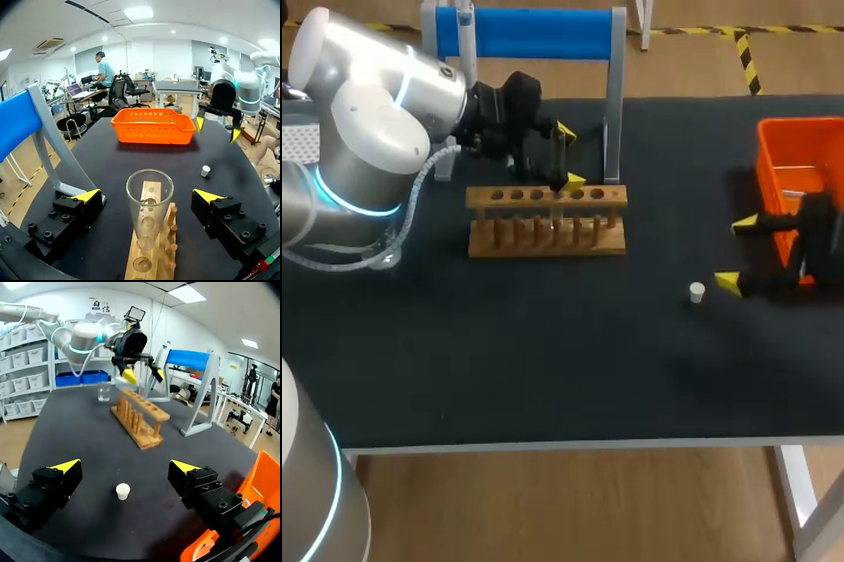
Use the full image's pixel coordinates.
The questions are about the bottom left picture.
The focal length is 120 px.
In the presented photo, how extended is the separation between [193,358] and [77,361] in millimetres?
421

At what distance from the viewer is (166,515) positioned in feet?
0.515

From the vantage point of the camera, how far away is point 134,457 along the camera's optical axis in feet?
0.895

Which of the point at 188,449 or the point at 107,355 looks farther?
the point at 107,355

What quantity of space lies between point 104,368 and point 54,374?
108.5cm

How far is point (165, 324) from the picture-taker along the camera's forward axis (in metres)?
2.336

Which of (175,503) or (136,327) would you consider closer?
(175,503)

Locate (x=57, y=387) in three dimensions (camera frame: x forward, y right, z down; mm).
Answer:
(1520, -1248, -522)

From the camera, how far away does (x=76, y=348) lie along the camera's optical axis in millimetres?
338

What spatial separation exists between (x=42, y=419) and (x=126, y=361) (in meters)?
0.358

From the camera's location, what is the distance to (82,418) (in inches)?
15.60

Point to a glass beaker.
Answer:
(104, 392)

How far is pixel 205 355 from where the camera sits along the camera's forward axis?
0.310m

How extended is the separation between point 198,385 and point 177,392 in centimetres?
40.6

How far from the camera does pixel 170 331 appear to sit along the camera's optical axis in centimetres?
248.9

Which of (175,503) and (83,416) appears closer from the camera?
(175,503)

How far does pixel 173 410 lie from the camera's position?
55.0cm

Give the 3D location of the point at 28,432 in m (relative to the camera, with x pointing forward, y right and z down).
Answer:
(1.271, -1.637, 0.172)
